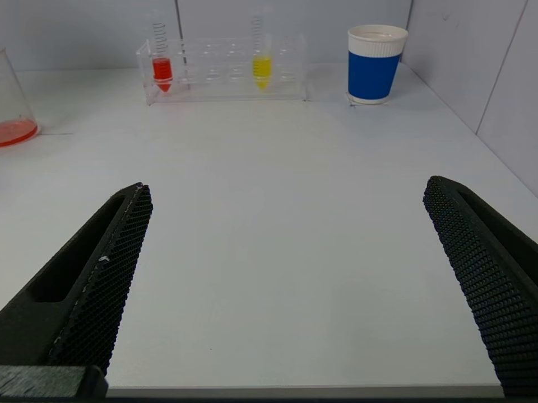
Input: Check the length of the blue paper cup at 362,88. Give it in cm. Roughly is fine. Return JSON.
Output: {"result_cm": 11}
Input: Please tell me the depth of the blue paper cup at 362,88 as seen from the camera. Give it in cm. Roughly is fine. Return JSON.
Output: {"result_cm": 50}
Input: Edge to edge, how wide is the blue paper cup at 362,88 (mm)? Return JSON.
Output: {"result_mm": 63}
